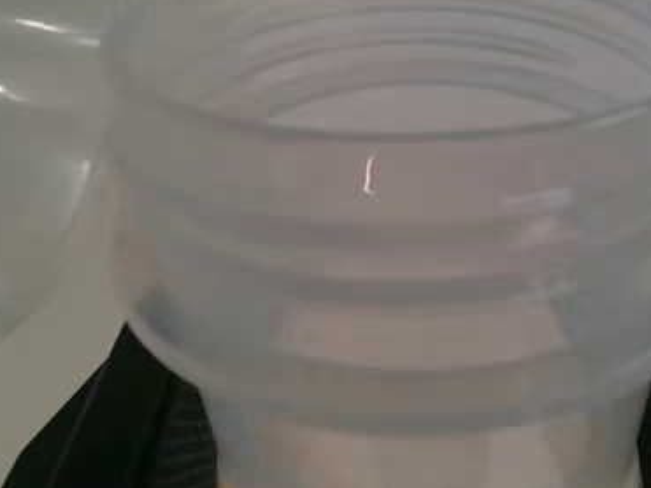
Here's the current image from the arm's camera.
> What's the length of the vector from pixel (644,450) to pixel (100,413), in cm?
5.6 centimetres.
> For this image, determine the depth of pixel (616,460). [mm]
73 millimetres.
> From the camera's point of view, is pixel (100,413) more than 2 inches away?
Yes.
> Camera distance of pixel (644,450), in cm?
7.3 centimetres.
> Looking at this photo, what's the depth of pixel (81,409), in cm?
6.7 centimetres.
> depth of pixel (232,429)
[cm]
7.2 centimetres.
